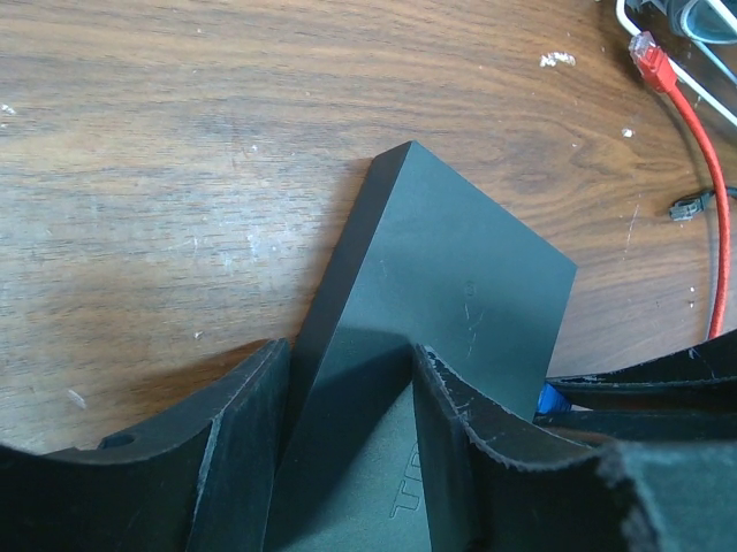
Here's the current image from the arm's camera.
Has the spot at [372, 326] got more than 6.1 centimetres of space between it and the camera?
Yes.

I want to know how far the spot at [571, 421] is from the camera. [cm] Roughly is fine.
18 centimetres from the camera.

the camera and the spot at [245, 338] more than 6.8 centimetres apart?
Yes.

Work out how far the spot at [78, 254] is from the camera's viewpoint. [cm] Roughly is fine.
About 12 centimetres from the camera.

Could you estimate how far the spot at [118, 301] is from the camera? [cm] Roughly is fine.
Approximately 13 centimetres.

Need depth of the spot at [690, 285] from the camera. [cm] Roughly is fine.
Estimated at 30 centimetres.

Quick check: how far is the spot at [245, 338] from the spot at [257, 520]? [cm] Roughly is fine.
They're about 6 centimetres apart.

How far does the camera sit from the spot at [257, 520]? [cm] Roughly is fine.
Depth: 11 centimetres.

